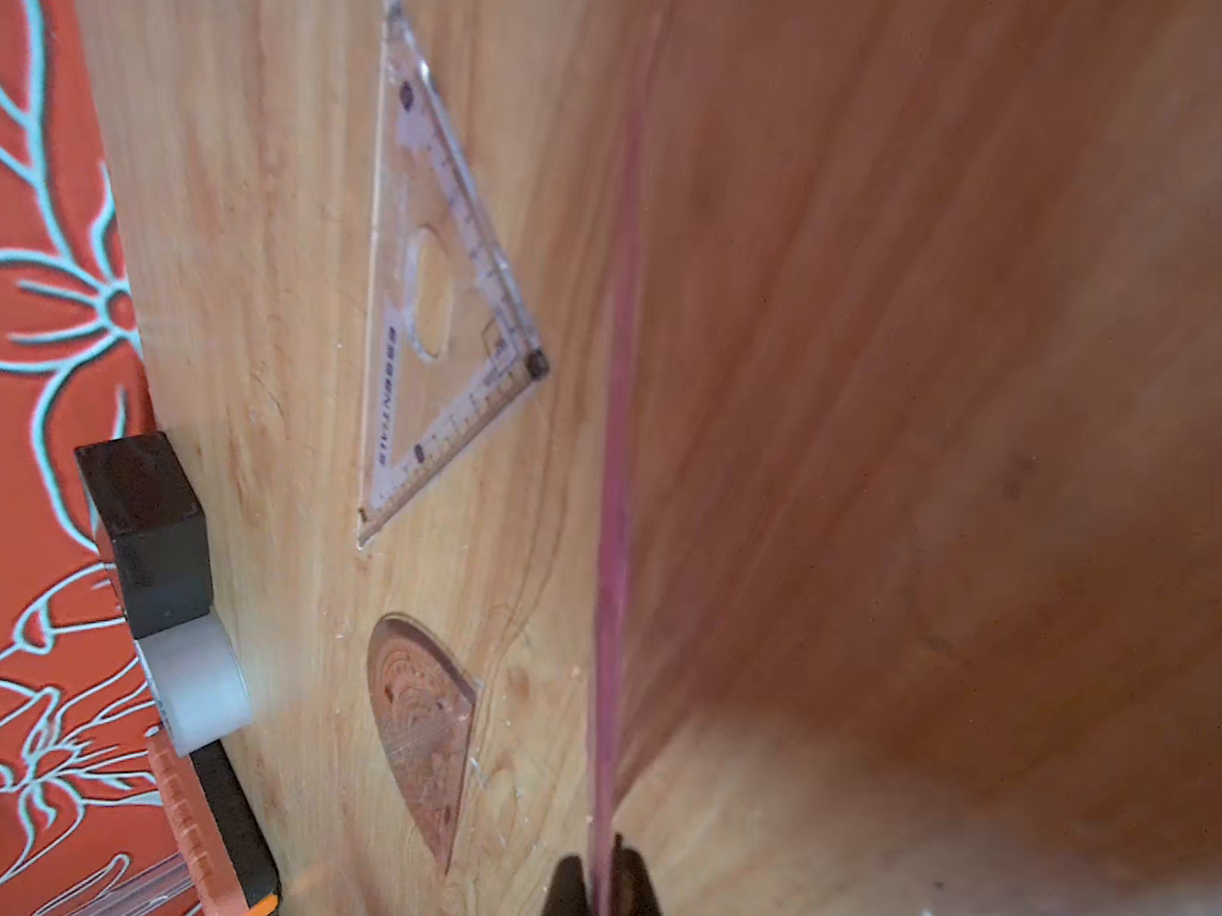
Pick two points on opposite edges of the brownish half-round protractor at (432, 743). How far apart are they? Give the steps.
Actual span: about 7.5 cm
Edge pixels: (406, 617), (454, 843)
Span in pixels = sqrt((454 - 406)^2 + (843 - 617)^2) = 231 px
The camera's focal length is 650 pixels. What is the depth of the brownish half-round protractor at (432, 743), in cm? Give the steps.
Distance = focal length * actual span / span in pixels = 650 * 7.5 / 231 = 21.1 cm
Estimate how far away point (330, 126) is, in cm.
14.3
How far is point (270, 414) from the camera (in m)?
0.235
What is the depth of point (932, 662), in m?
0.074
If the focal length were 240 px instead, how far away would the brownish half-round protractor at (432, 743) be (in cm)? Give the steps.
Distance = focal length * actual span / span in pixels = 240 * 7.5 / 231 = 7.8 cm
